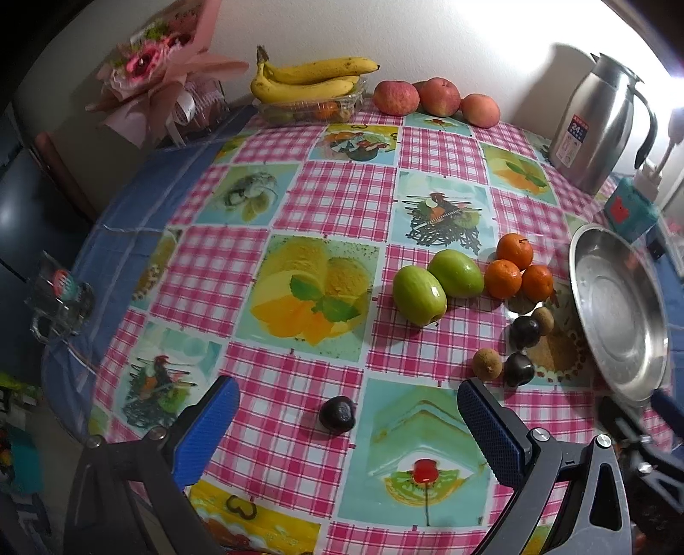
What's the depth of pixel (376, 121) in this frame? Approximately 36.7 cm.
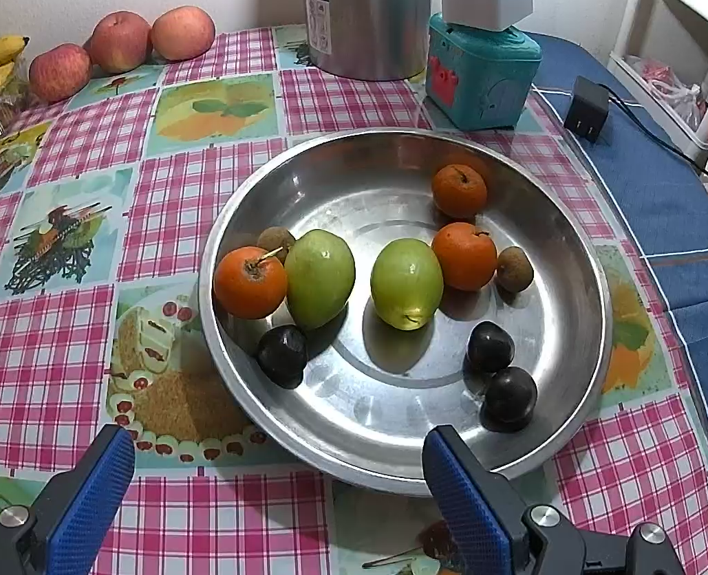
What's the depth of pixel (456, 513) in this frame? Approximately 8.7 cm.
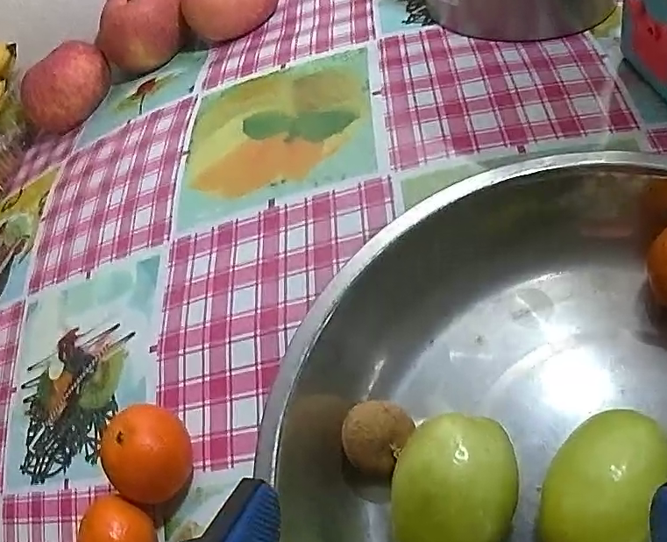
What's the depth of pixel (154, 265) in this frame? Approximately 28.3 cm.
